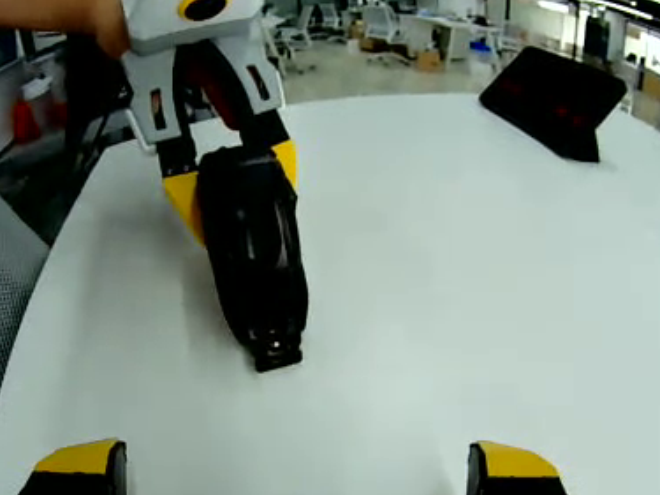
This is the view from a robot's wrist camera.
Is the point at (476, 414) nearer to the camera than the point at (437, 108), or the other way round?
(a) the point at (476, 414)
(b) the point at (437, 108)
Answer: a
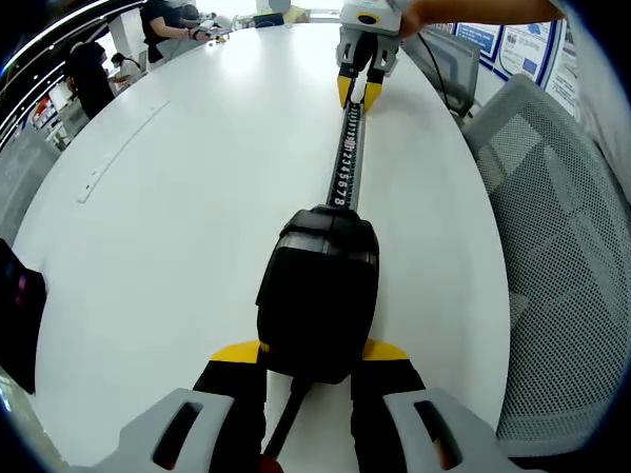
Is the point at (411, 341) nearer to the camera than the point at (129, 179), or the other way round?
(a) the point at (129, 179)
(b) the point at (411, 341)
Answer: b
